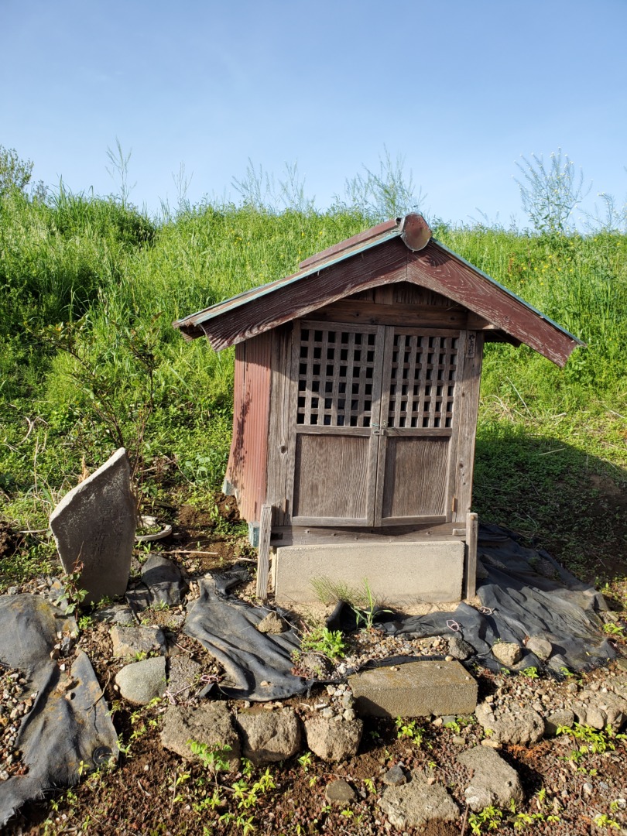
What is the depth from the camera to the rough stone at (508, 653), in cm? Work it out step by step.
Edges: (492, 652), (522, 652)
Physical span across the line of sight ~ 12.7 cm
Span in pixels = 522 - 492 = 30 px
Focal length ~ 630 px
Distance from the camera = focal length * physical span / span in pixels = 630 * 12.7 / 30 = 266.7 cm
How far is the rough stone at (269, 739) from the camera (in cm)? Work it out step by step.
Edges: (241, 735), (301, 735)
Physical span across the line of sight ~ 19.1 cm
Span in pixels = 301 - 241 = 60 px
Distance from the camera = focal length * physical span / span in pixels = 630 * 19.1 / 60 = 200.6 cm
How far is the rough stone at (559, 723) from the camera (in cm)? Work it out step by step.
Edges: (545, 728), (574, 714)
Physical span across the line of sight ~ 12.3 cm
Span in pixels = sqrt((574 - 545)**2 + (728 - 714)**2) = 32 px
Distance from the camera = focal length * physical span / span in pixels = 630 * 12.3 / 32 = 242.2 cm
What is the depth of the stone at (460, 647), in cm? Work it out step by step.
Edges: (448, 639), (474, 655)
Physical span across the line of sight ~ 11.9 cm
Span in pixels = sqrt((474 - 448)**2 + (655 - 639)**2) = 31 px
Distance from the camera = focal length * physical span / span in pixels = 630 * 11.9 / 31 = 241.8 cm
